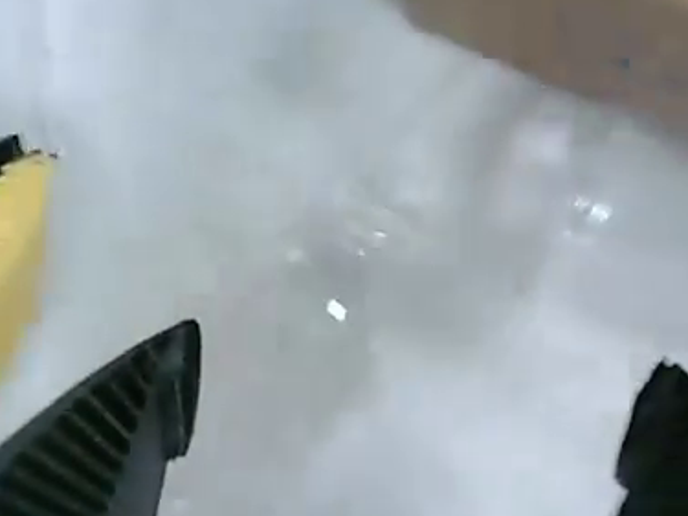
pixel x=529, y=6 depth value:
15.2 centimetres.
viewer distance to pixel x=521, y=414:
17.7 centimetres.
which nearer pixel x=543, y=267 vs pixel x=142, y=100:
Pixel x=543, y=267.
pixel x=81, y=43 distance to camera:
22.7 centimetres.
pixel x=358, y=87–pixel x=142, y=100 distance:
6.0 centimetres.
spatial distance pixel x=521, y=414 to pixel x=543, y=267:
3.1 centimetres.
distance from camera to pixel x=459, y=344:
18.3 centimetres.
